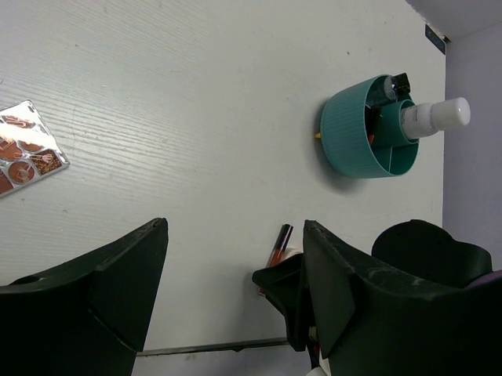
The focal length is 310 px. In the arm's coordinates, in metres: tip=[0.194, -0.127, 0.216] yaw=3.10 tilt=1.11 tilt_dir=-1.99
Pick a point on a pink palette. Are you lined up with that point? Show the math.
Pink palette: pixel (23, 153)
Spot straight below the gripper: (118, 222)
Error right in the image: about -0.085 m
Error up in the image: about 0.061 m
Image right, in the arm's axes = (cos(yaw), sin(yaw)) = (cos(3.10), sin(3.10)) = (-0.999, 0.042)
Image up, in the arm's axes = (-sin(yaw), cos(yaw)) = (-0.042, -0.999)
Move = error right * image right + error up * image up = -0.085 * (-0.999, 0.042) + 0.061 * (-0.042, -0.999) = (0.082, -0.065) m
Goal = tip + move = (0.194, -0.127) + (0.082, -0.065) = (0.276, -0.192) m
Length of the move = sqrt(0.082^2 + (-0.065)^2) = 0.105 m
Lined up (within 0.02 m)? 0.105 >= 0.02, so no
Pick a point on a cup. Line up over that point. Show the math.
Cup: pixel (357, 133)
Spot straight below the gripper: (118, 222)
Error right in the image: about 0.274 m
Error up in the image: about 0.121 m
Image right, in the arm's axes = (cos(yaw), sin(yaw)) = (cos(3.10), sin(3.10)) = (-0.999, 0.042)
Image up, in the arm's axes = (-sin(yaw), cos(yaw)) = (-0.042, -0.999)
Move = error right * image right + error up * image up = 0.274 * (-0.999, 0.042) + 0.121 * (-0.042, -0.999) = (-0.279, -0.109) m
Goal = tip + move = (0.194, -0.127) + (-0.279, -0.109) = (-0.085, -0.236) m
Length of the move = sqrt((-0.279)^2 + (-0.109)^2) = 0.300 m
Lined up before the move (within 0.02 m)? 0.300 >= 0.02, so no
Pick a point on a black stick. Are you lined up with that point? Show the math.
Black stick: pixel (400, 81)
Spot straight below the gripper: (118, 222)
Error right in the image: about 0.333 m
Error up in the image: about 0.199 m
Image right, in the arm's axes = (cos(yaw), sin(yaw)) = (cos(3.10), sin(3.10)) = (-0.999, 0.042)
Image up, in the arm's axes = (-sin(yaw), cos(yaw)) = (-0.042, -0.999)
Move = error right * image right + error up * image up = 0.333 * (-0.999, 0.042) + 0.199 * (-0.042, -0.999) = (-0.341, -0.185) m
Goal = tip + move = (0.194, -0.127) + (-0.341, -0.185) = (-0.147, -0.312) m
Length of the move = sqrt((-0.341)^2 + (-0.185)^2) = 0.388 m
Lined up (within 0.02 m)? 0.388 >= 0.02, so no
